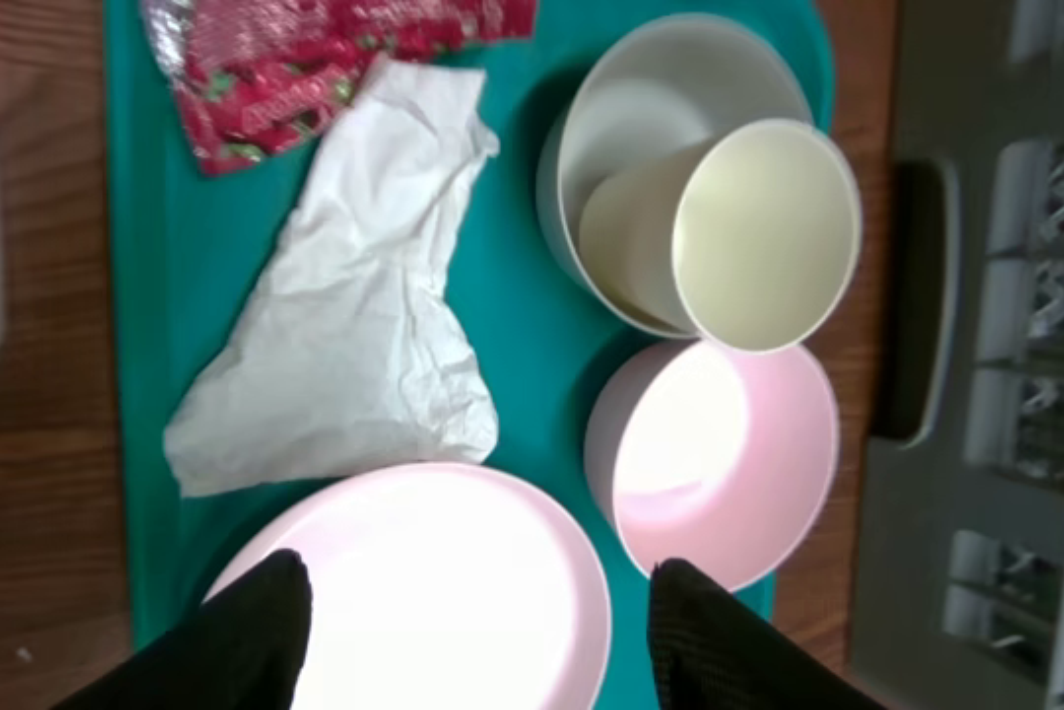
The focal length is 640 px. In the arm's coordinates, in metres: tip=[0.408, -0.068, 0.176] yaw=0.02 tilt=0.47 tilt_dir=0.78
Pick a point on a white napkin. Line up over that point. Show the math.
White napkin: pixel (337, 393)
Going straight down, the gripper lands at: (333, 386)
Offset right in the image ≈ 0.002 m
Offset up in the image ≈ -0.003 m
Image right, in the arm's axes = (cos(yaw), sin(yaw)) = (cos(0.02), sin(0.02)) = (1.000, 0.020)
Image up, in the arm's axes = (-sin(yaw), cos(yaw)) = (-0.020, 1.000)
Move = offset right · image right + offset up · image up = 0.002 · (1.000, 0.020) + (-0.003) · (-0.020, 1.000) = (0.002, -0.003) m
New position = tip + move = (0.408, -0.068) + (0.002, -0.003) = (0.410, -0.071) m
Distance to move = √(0.002² + (-0.003)²) = 0.004 m
Lined up to begin with (within 0.02 m)? 0.004 < 0.02, so yes
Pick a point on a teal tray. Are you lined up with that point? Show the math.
Teal tray: pixel (194, 223)
Going straight down, the gripper lands at: (333, 386)
Offset right in the image ≈ -0.048 m
Offset up in the image ≈ 0.061 m
Image right, in the arm's axes = (cos(yaw), sin(yaw)) = (cos(0.02), sin(0.02)) = (1.000, 0.020)
Image up, in the arm's axes = (-sin(yaw), cos(yaw)) = (-0.020, 1.000)
Move = offset right · image right + offset up · image up = -0.048 · (1.000, 0.020) + 0.061 · (-0.020, 1.000) = (-0.049, 0.060) m
New position = tip + move = (0.408, -0.068) + (-0.049, 0.060) = (0.359, -0.008) m
Distance to move = √((-0.049)² + 0.060²) = 0.077 m
Lined up (within 0.02 m)? 0.077 ≥ 0.02, so no
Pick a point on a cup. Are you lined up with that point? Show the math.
Cup: pixel (724, 225)
Going straight down, the gripper lands at: (333, 386)
Offset right in the image ≈ 0.117 m
Offset up in the image ≈ 0.062 m
Image right, in the arm's axes = (cos(yaw), sin(yaw)) = (cos(0.02), sin(0.02)) = (1.000, 0.020)
Image up, in the arm's axes = (-sin(yaw), cos(yaw)) = (-0.020, 1.000)
Move = offset right · image right + offset up · image up = 0.117 · (1.000, 0.020) + 0.062 · (-0.020, 1.000) = (0.116, 0.064) m
New position = tip + move = (0.408, -0.068) + (0.116, 0.064) = (0.524, -0.004) m
Distance to move = √(0.116² + 0.064²) = 0.132 m
Lined up (within 0.02 m)? 0.132 ≥ 0.02, so no
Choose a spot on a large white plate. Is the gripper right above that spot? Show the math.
Large white plate: pixel (462, 622)
Going straight down, the gripper lands at: (333, 386)
Offset right in the image ≈ 0.058 m
Offset up in the image ≈ -0.115 m
Image right, in the arm's axes = (cos(yaw), sin(yaw)) = (cos(0.02), sin(0.02)) = (1.000, 0.020)
Image up, in the arm's axes = (-sin(yaw), cos(yaw)) = (-0.020, 1.000)
Move = offset right · image right + offset up · image up = 0.058 · (1.000, 0.020) + (-0.115) · (-0.020, 1.000) = (0.060, -0.114) m
New position = tip + move = (0.408, -0.068) + (0.060, -0.114) = (0.468, -0.182) m
Distance to move = √(0.060² + (-0.114)²) = 0.129 m
Lined up (within 0.02 m)? 0.129 ≥ 0.02, so no
